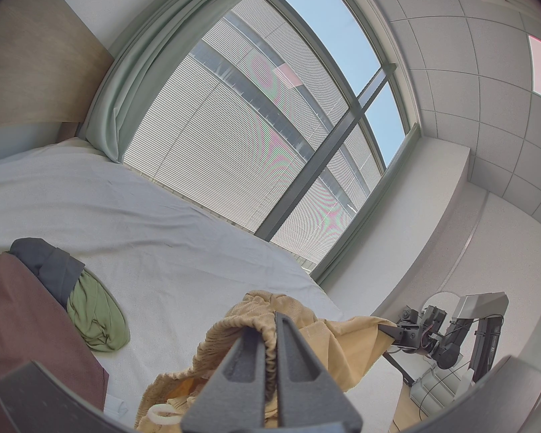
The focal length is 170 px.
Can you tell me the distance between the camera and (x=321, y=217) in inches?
72.93

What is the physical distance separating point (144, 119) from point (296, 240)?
5.455ft

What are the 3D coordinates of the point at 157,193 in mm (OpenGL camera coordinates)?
(-615, 129, -832)

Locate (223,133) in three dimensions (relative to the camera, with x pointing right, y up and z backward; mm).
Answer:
(-326, 579, -1119)

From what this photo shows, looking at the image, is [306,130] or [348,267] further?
[348,267]

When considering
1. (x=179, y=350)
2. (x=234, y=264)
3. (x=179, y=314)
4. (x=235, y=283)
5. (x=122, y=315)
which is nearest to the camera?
(x=122, y=315)

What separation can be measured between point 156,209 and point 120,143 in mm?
518

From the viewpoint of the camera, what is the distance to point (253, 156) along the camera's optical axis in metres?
1.312

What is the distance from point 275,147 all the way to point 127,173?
42.30 inches

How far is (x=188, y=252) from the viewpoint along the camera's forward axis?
59.2 centimetres

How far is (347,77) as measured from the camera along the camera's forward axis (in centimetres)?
139.0

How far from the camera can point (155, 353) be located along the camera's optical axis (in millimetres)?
219

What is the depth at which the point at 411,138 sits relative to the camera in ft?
6.391

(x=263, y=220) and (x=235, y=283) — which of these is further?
(x=263, y=220)

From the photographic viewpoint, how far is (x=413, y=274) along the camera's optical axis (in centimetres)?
187.5

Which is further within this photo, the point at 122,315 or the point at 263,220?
the point at 263,220

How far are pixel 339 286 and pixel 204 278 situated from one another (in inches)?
75.93

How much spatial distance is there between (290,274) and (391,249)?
1426 mm

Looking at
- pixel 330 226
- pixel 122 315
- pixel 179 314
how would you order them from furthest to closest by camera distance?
1. pixel 330 226
2. pixel 179 314
3. pixel 122 315

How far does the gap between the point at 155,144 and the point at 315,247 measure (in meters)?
1.862

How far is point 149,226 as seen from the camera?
0.538 m

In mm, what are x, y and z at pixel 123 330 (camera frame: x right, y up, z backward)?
(-250, -190, -198)

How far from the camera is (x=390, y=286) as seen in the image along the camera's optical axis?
5.286 ft
